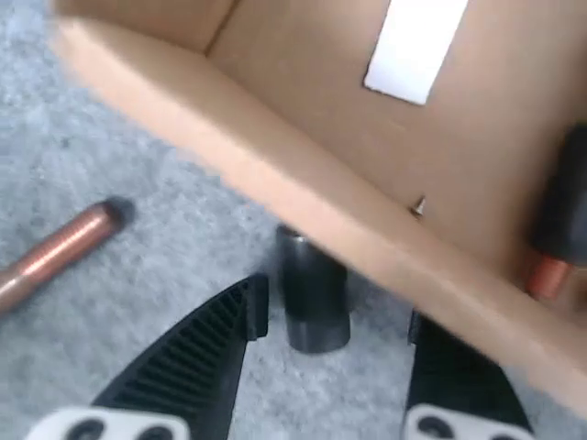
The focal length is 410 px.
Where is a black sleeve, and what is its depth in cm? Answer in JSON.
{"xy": [311, 288], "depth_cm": 10.8}
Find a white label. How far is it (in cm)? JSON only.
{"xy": [413, 42], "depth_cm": 10.5}
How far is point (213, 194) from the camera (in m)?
0.12
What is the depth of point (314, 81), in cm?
10.8
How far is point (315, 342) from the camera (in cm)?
11.1
